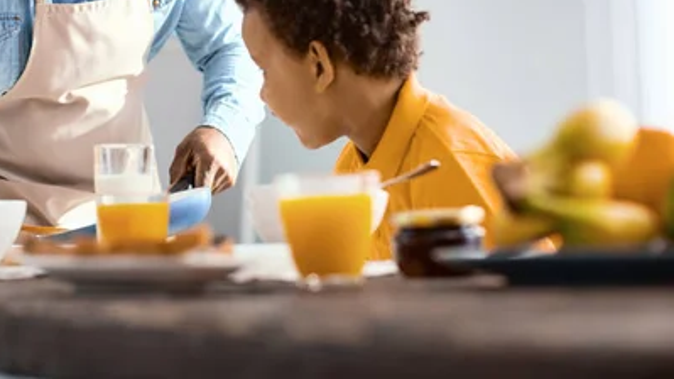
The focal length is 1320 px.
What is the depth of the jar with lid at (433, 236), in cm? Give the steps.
Opposite edges: (393, 241), (483, 241)
Physical size ≈ 7.3 cm
Size in the image = 483 − 393 = 90 px
Depth = focal length × physical size / size in the image = 1320 × 7.3 / 90 = 107.1 cm
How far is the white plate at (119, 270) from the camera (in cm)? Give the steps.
Opposite edges: (28, 264), (241, 264)
Physical size ≈ 15.2 cm
Size in the image = 241 − 28 = 213 px
Depth = focal length × physical size / size in the image = 1320 × 15.2 / 213 = 94.2 cm
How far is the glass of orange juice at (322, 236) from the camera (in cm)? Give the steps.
Opposite edges: (322, 175), (322, 285)
Physical size ≈ 9.7 cm
Size in the image = 285 − 175 = 110 px
Depth = focal length × physical size / size in the image = 1320 × 9.7 / 110 = 116.4 cm
